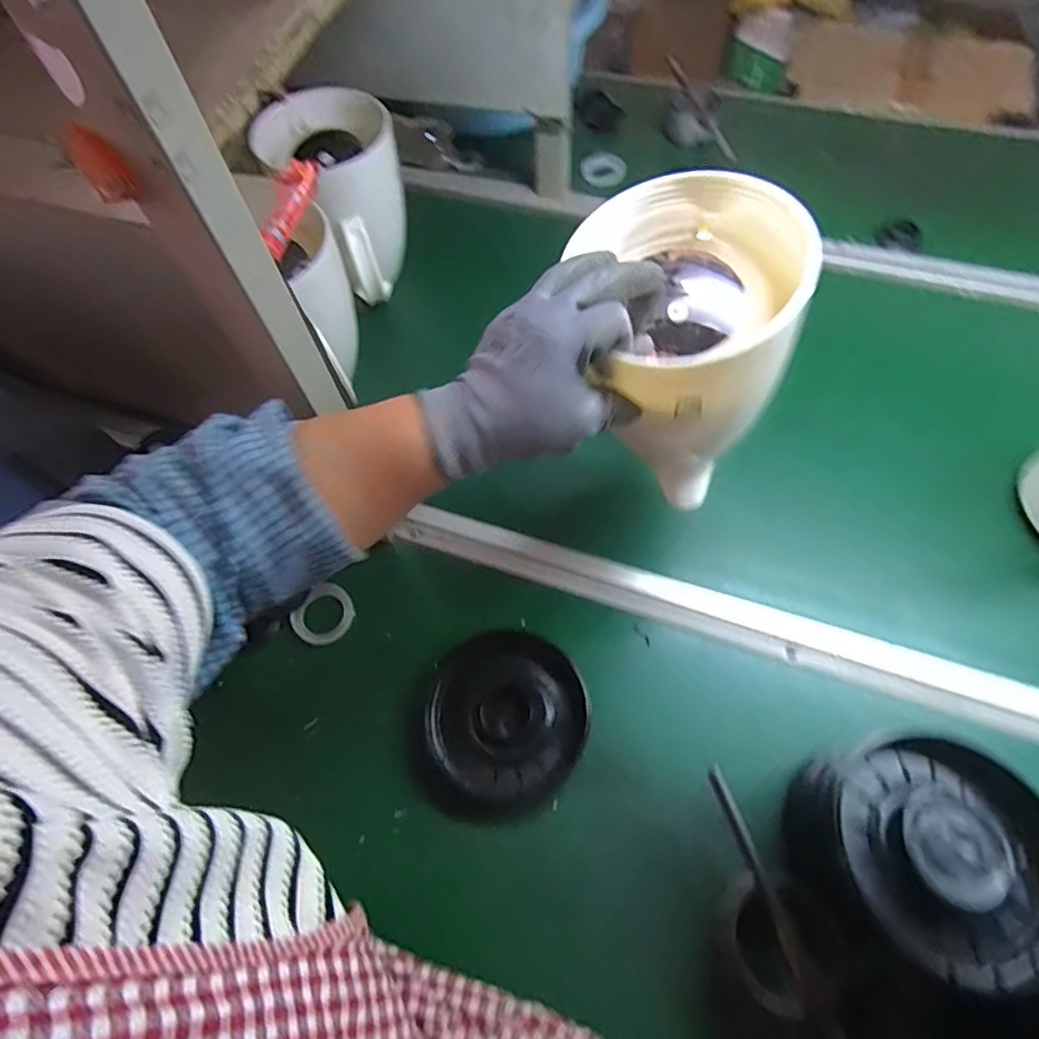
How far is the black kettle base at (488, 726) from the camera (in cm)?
51.8
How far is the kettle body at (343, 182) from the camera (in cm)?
67.5
